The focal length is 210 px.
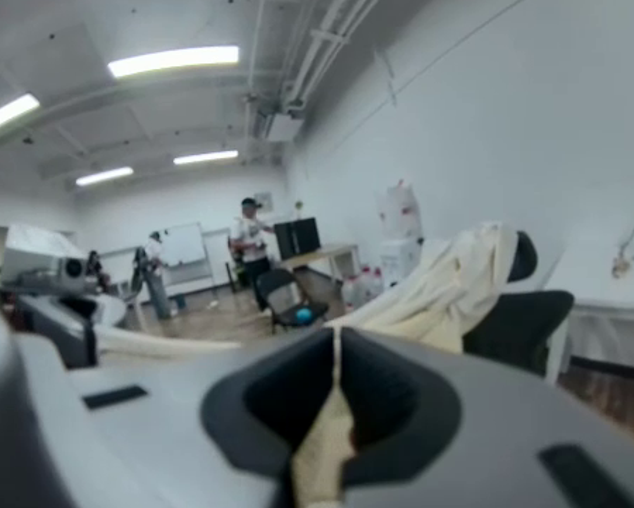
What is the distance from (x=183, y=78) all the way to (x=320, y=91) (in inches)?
82.13

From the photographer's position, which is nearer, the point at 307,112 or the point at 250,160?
the point at 307,112

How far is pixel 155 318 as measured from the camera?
11.756ft

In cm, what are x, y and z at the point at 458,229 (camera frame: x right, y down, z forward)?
(104.3, -15.8, 135.3)

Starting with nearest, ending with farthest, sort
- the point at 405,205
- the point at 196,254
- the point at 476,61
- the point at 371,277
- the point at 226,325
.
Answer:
the point at 476,61 → the point at 405,205 → the point at 371,277 → the point at 226,325 → the point at 196,254

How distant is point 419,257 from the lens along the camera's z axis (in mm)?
1716

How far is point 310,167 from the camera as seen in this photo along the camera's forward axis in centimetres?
381.7

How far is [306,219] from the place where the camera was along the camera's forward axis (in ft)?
9.668

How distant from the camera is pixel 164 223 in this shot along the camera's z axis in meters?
4.560

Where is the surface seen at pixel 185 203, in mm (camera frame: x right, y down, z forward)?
(-3262, -1139, 4697)

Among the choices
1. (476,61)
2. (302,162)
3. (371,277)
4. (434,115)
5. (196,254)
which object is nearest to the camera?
(476,61)

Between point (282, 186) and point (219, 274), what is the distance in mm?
2830

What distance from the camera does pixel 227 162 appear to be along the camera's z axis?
494.9cm

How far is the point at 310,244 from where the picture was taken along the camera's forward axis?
2987 millimetres

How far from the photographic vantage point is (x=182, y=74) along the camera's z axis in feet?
6.623

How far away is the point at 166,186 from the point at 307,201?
3539 mm

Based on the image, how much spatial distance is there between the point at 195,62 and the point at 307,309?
2477 mm

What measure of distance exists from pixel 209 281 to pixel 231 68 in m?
4.644

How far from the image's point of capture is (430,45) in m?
0.979

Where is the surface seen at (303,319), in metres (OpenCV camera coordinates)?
(-0.110, 0.528, 1.692)

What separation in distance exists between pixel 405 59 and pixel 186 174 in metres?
5.256

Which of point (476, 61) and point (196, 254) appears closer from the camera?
point (476, 61)

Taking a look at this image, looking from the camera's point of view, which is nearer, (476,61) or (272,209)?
(476,61)
